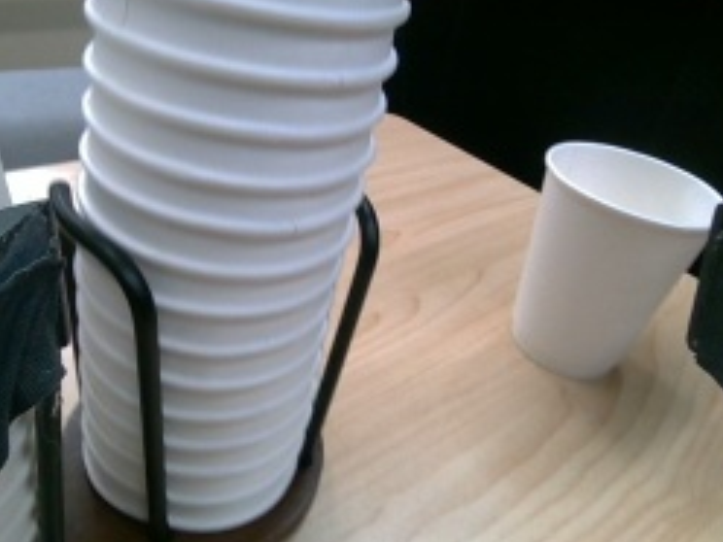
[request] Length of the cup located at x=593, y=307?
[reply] It measures roughly 0.129 m.
